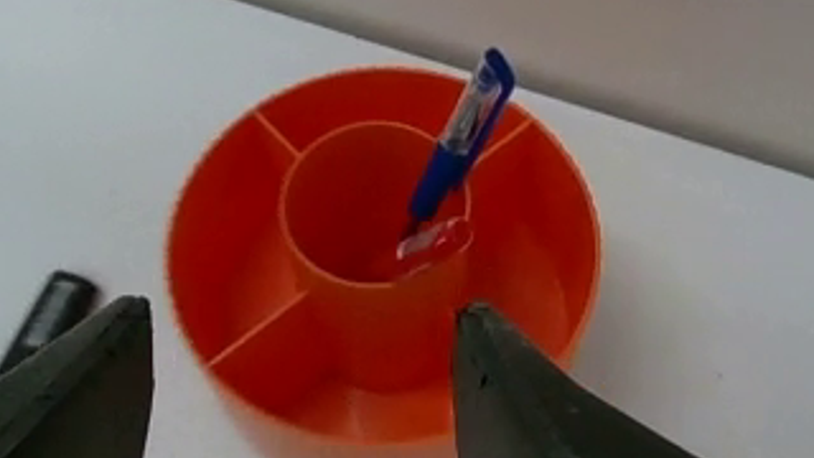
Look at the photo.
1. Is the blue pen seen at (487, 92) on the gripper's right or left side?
Right.
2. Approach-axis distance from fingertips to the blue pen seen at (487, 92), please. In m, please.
Around 0.135 m.
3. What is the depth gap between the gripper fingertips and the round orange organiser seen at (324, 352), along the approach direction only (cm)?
Around 11.2 cm.
